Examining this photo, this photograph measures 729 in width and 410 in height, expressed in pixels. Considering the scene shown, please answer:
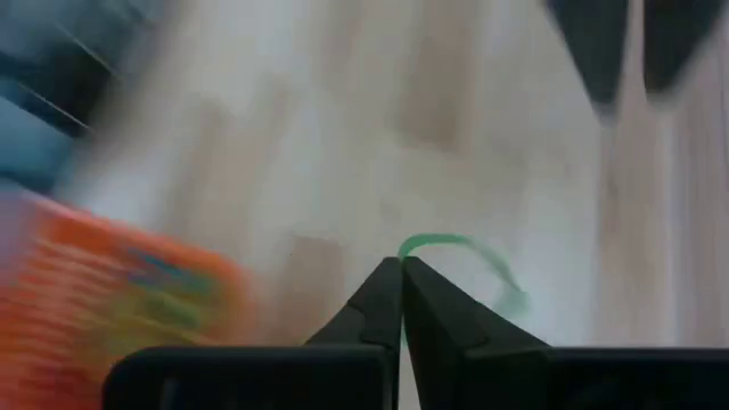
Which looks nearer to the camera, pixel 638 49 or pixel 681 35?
pixel 681 35

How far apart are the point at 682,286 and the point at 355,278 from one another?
0.17m

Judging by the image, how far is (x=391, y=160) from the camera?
217mm

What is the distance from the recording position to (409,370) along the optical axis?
0.603 feet

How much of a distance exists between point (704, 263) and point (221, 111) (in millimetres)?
288

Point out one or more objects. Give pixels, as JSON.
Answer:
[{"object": "green band", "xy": [435, 239]}]

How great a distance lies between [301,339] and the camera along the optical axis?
0.620ft

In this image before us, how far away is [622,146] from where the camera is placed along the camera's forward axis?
0.22 m

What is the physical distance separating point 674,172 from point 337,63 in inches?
8.33

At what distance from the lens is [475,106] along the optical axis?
22.7 cm

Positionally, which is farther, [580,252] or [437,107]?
[437,107]

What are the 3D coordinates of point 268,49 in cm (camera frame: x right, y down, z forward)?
(-6.4, -10.4, 24.1)

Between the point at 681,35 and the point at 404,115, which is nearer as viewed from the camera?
the point at 681,35

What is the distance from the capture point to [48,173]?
0.714 feet

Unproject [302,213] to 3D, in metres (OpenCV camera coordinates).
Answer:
(-0.036, 0.003, 0.208)

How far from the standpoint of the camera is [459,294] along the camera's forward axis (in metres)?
0.08

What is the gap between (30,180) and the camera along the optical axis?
0.22m

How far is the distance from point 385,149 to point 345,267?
73mm
